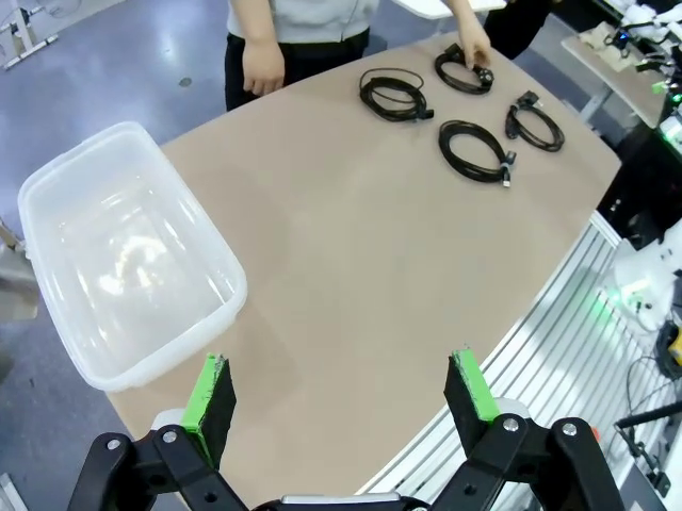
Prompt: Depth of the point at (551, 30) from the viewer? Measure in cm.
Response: 263.9

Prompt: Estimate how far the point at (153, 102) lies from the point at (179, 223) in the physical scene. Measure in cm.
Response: 169.1

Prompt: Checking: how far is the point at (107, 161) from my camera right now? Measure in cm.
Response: 47.8

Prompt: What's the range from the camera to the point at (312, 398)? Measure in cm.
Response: 45.8

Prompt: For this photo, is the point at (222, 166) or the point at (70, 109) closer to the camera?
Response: point at (222, 166)

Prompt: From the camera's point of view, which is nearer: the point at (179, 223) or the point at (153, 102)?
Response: point at (179, 223)

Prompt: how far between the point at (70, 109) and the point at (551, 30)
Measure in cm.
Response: 375.0

